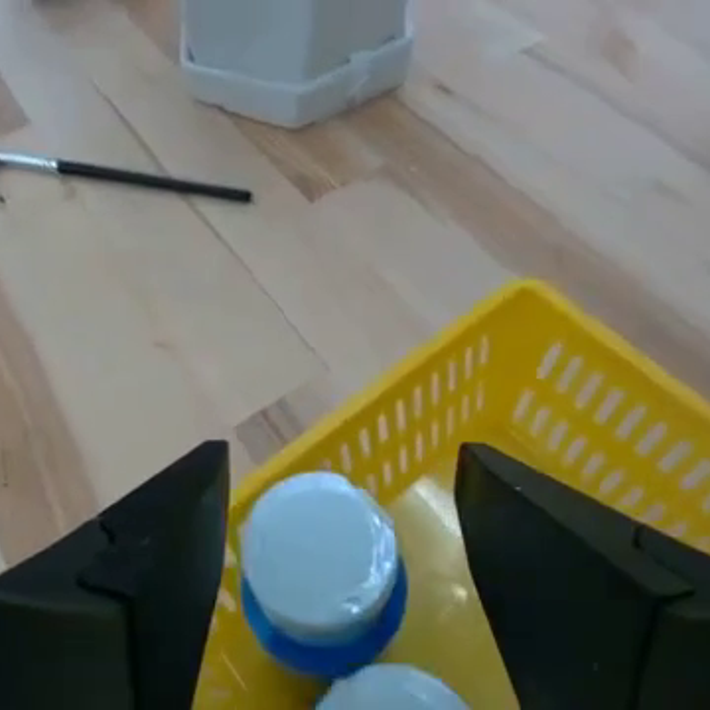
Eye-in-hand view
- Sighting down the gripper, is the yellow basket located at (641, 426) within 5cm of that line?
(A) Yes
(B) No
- (B)
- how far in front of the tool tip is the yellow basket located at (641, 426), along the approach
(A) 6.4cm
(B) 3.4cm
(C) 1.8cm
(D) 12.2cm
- (A)
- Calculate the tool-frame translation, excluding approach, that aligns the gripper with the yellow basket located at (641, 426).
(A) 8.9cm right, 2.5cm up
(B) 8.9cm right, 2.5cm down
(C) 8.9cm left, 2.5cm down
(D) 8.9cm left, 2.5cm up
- (B)
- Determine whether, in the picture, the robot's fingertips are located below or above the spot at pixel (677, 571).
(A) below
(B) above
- (B)
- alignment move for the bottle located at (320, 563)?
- 0.4cm left, 1.6cm down
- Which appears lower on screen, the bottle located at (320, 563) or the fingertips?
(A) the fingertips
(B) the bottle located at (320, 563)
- (B)
